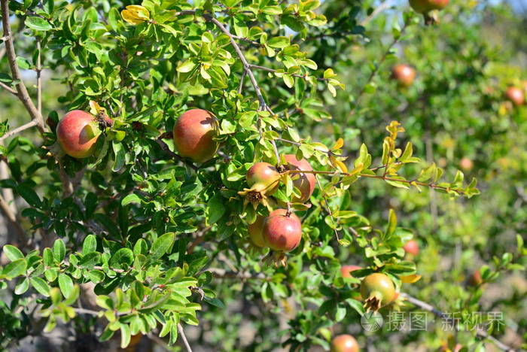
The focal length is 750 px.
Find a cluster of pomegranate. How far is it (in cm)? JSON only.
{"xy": [279, 218], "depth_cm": 99.3}
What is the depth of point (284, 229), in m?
0.99
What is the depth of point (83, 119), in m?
1.02
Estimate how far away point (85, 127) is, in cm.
101.8
